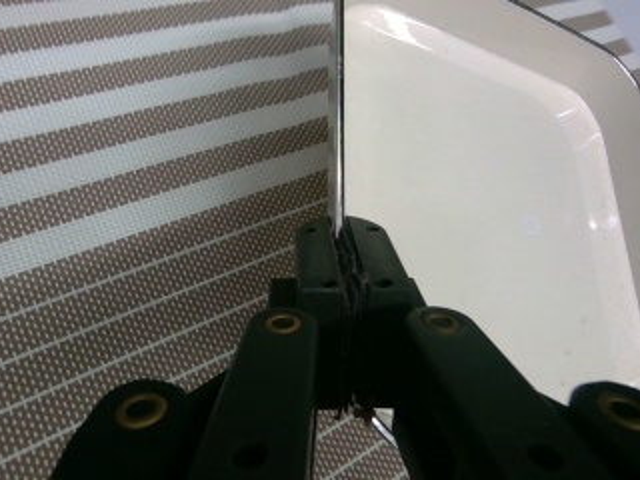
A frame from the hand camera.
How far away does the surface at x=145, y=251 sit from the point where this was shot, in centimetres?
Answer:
14.2 cm
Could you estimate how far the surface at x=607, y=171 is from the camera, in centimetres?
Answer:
21.1 cm
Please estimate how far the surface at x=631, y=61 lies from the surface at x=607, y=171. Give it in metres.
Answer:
0.123 m
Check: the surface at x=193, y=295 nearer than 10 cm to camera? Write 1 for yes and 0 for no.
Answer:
0
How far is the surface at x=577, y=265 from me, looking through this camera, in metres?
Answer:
0.197 m
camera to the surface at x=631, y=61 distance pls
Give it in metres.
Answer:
0.282 m
